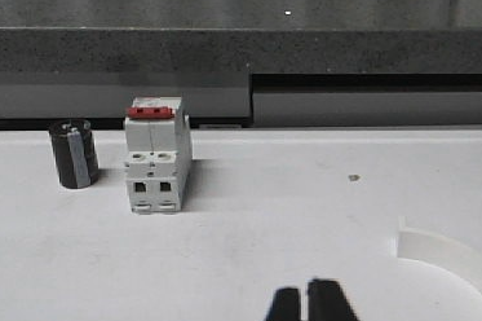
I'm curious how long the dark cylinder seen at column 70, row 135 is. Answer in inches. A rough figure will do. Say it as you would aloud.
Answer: two inches
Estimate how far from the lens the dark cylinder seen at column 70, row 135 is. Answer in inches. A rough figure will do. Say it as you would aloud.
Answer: nineteen inches
